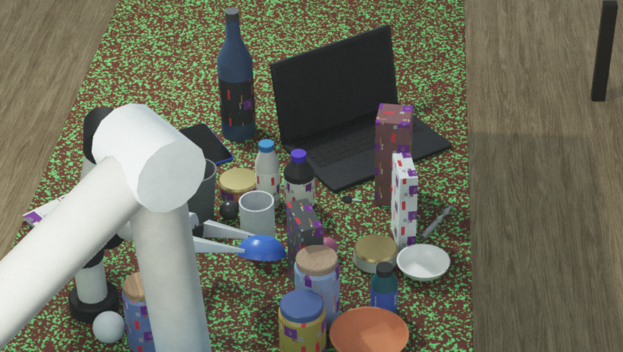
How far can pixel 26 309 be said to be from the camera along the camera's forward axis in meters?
1.676

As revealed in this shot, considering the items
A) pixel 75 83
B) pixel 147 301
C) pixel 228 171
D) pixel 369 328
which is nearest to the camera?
pixel 147 301

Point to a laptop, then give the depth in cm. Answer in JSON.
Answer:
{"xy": [342, 107], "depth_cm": 283.4}

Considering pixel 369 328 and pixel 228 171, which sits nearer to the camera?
pixel 369 328

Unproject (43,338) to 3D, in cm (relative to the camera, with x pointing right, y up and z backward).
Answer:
(-48.0, -29.1, -231.3)

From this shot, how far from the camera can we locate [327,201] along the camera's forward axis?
103.65 inches

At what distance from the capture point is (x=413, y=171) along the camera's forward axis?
2.409 meters

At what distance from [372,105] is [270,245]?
666 millimetres

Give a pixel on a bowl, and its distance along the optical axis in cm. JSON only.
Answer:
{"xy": [262, 248], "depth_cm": 229.9}

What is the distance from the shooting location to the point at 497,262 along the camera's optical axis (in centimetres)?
346.3

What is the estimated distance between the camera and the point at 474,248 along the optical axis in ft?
11.524

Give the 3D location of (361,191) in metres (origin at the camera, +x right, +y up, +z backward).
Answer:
(0.102, -0.032, -2.657)

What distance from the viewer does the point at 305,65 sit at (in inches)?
108.12

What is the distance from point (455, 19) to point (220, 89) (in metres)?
0.769

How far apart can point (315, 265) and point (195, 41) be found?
43.15 inches

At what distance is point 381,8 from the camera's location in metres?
3.297

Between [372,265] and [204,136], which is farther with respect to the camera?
[204,136]

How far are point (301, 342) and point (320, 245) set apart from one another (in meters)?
0.181

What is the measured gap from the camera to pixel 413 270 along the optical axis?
2.443m
